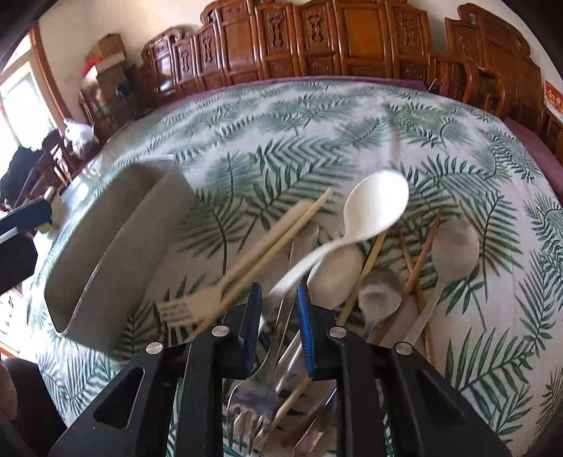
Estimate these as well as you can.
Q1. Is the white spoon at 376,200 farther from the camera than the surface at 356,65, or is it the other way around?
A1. The surface at 356,65.

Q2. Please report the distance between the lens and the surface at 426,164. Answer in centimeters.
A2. Around 19.3 cm.

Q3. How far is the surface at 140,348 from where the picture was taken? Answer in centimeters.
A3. Around 13.2 cm.

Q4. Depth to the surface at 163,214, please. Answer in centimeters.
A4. Around 17.9 cm.

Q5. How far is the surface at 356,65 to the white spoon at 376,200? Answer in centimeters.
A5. Around 107.3 cm.

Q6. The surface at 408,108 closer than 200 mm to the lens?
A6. No.

